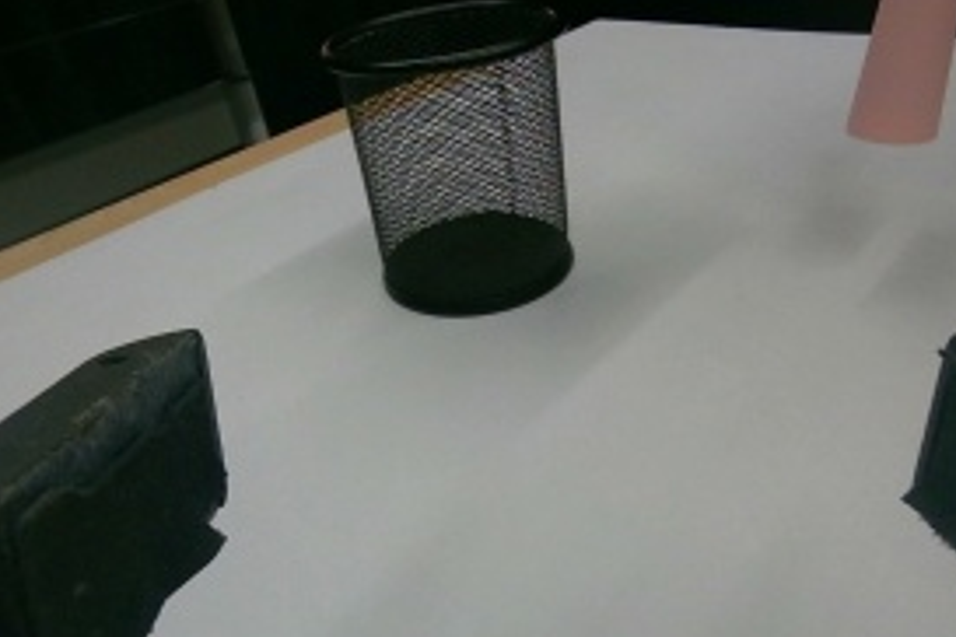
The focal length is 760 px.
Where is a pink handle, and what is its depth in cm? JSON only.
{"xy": [915, 36], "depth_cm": 23.6}
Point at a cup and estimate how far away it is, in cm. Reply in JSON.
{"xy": [446, 71], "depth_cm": 24.6}
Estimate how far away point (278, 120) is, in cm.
182.7
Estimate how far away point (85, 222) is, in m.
0.478
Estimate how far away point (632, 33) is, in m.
0.638
